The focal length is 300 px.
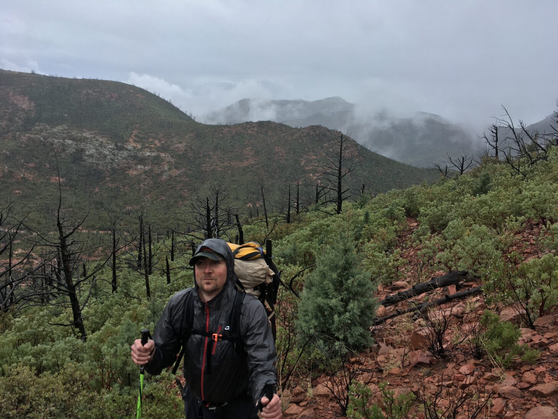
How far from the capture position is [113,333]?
6344mm

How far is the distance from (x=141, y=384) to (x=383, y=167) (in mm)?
79250

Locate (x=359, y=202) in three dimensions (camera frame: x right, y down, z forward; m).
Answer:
(5.27, -0.44, 19.80)

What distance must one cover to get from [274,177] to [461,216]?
65.1m

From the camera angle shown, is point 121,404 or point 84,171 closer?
point 121,404

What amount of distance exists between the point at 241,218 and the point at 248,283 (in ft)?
122

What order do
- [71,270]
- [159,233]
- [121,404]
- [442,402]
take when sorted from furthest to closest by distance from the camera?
[159,233], [71,270], [121,404], [442,402]

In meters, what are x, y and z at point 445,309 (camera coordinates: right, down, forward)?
(2.29, 1.37, 4.15)

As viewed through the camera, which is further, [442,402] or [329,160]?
[329,160]

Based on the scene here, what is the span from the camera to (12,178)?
61531 mm

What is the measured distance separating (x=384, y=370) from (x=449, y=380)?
2.40 ft

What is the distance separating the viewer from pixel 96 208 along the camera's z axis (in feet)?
197

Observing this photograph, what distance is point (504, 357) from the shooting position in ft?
9.43

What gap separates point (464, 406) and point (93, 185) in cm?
8214

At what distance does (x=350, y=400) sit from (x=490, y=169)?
1581 centimetres

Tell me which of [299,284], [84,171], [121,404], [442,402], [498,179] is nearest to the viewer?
[442,402]

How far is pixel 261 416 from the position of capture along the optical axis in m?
1.74

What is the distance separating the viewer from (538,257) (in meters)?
4.65

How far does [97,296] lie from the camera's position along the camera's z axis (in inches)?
531

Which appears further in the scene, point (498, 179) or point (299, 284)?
point (498, 179)

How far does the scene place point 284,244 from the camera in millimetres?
12258

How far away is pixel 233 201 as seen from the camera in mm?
61812

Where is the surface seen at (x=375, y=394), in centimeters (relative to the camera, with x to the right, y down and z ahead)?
(94, 179, 294)
